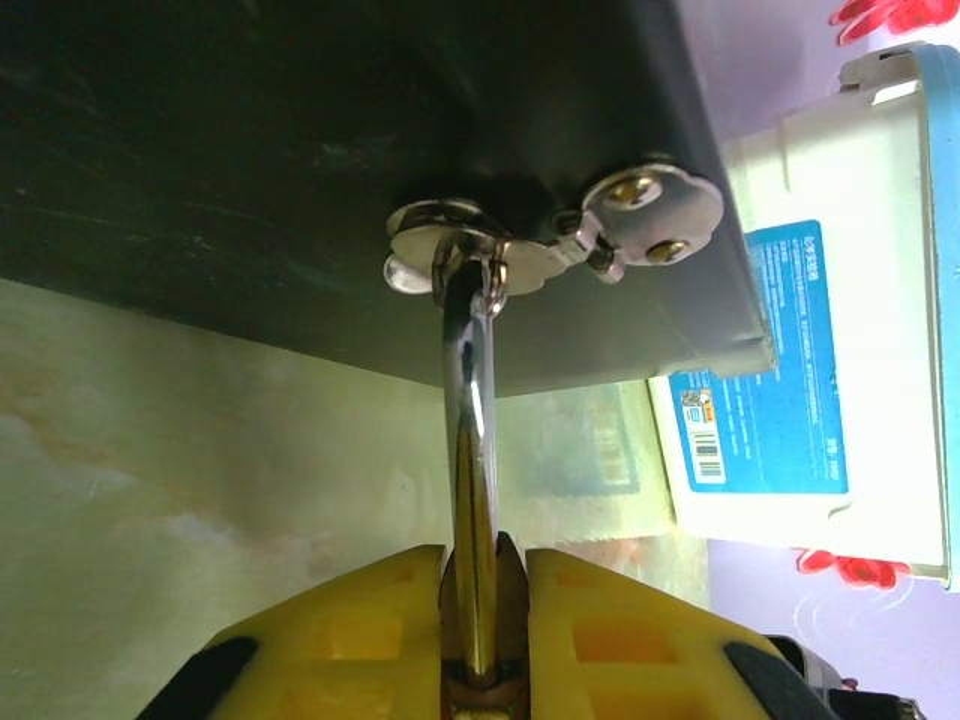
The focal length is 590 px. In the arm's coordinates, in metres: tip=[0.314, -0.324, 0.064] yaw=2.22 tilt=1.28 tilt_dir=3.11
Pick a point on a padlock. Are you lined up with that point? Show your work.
Padlock: pixel (477, 495)
Going straight down, the gripper lands at: (269, 542)
Error right in the image ≈ -0.026 m (as if seen from straight overhead; perspective puts the point's pixel right of the landing spot)
Error up in the image ≈ 0.004 m
Image right, in the arm's axes = (cos(yaw), sin(yaw)) = (cos(2.22), sin(2.22)) = (-0.605, 0.797)
Image up, in the arm's axes = (-sin(yaw), cos(yaw)) = (-0.797, -0.605)
Move = error right × image right + error up × image up = -0.026 × (-0.605, 0.797) + 0.004 × (-0.797, -0.605) = (0.013, -0.023) m
New position = tip + move = (0.314, -0.324) + (0.013, -0.023) = (0.327, -0.347) m
Length of the move = √(0.013² + (-0.023)²) = 0.026 m
Lined up (within 0.02 m)? 0.026 ≥ 0.02, so no
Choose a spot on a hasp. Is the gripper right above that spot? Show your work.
Hasp: pixel (495, 248)
Going straight down, the gripper lands at: (269, 542)
Error right in the image ≈ -0.034 m (as if seen from straight overhead; perspective puts the point's pixel right of the landing spot)
Error up in the image ≈ 0.032 m
Image right, in the arm's axes = (cos(yaw), sin(yaw)) = (cos(2.22), sin(2.22)) = (-0.605, 0.797)
Image up, in the arm's axes = (-sin(yaw), cos(yaw)) = (-0.797, -0.605)
Move = error right × image right + error up × image up = -0.034 × (-0.605, 0.797) + 0.032 × (-0.797, -0.605) = (-0.005, -0.046) m
New position = tip + move = (0.314, -0.324) + (-0.005, -0.046) = (0.309, -0.370) m
Length of the move = √((-0.005)² + (-0.046)²) = 0.046 m
Lined up (within 0.02 m)? 0.046 ≥ 0.02, so no
